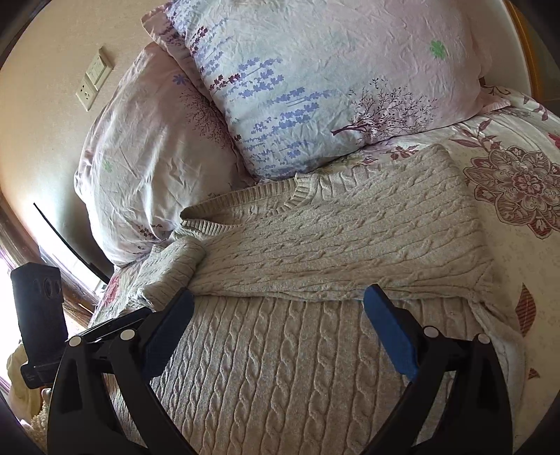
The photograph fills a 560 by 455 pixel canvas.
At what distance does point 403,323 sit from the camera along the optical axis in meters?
0.07

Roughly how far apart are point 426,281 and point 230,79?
291 millimetres

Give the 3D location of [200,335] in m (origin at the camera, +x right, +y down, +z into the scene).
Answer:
(-0.077, 0.105, 0.181)

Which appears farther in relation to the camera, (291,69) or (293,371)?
(291,69)

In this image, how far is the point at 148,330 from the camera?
69 millimetres

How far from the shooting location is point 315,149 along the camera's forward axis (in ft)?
0.85

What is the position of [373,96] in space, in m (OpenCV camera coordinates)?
(0.103, -0.143, 0.187)

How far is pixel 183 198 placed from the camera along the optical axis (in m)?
0.30

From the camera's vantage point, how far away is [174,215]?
33.0cm

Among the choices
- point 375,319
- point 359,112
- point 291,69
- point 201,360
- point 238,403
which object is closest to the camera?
point 375,319

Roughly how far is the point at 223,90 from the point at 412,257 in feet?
0.93

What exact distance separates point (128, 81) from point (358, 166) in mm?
396

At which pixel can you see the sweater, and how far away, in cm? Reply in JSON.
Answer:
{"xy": [280, 368], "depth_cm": 12.4}

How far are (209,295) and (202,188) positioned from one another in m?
0.16

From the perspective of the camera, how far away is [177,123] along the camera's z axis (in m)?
0.25

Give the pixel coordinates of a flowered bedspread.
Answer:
[518, 182]

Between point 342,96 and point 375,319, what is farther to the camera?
point 342,96

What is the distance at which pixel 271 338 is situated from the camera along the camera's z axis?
0.14m

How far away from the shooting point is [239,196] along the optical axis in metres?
0.31
